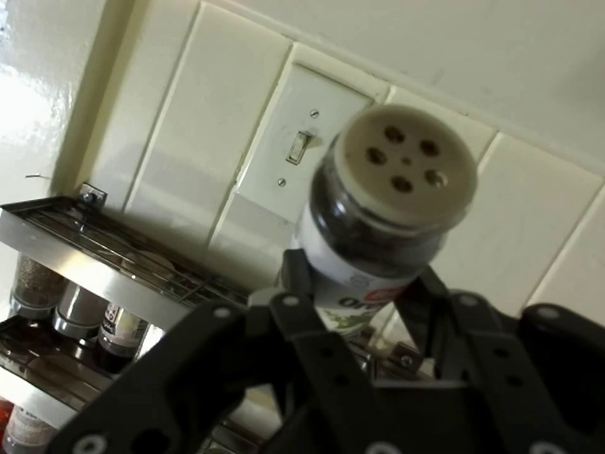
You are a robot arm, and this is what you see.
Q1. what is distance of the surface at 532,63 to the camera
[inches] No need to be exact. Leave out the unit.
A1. 12

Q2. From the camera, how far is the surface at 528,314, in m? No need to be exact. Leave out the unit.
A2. 0.12

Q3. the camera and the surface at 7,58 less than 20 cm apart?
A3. no

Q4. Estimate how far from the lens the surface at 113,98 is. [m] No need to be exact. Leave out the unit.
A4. 0.36

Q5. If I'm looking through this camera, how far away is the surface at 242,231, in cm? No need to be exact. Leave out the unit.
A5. 37

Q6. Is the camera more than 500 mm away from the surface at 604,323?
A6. no

